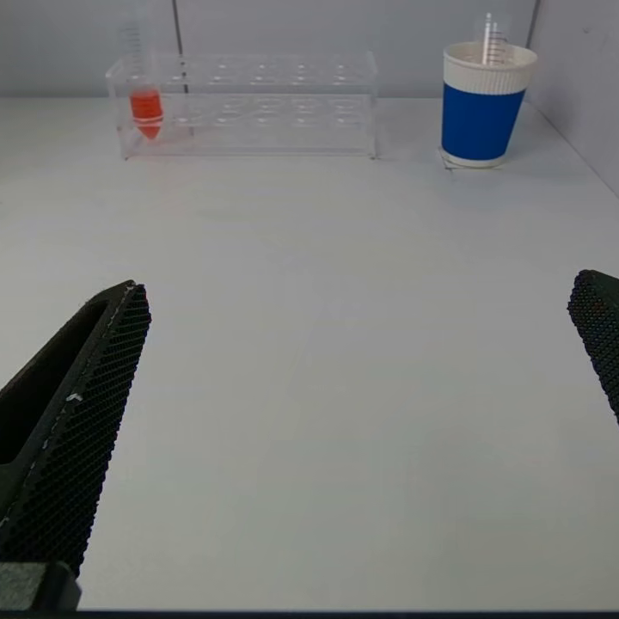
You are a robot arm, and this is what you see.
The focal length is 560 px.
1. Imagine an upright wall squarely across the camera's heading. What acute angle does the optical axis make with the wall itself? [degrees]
Around 52°
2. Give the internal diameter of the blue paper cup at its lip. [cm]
Around 6.8 centimetres
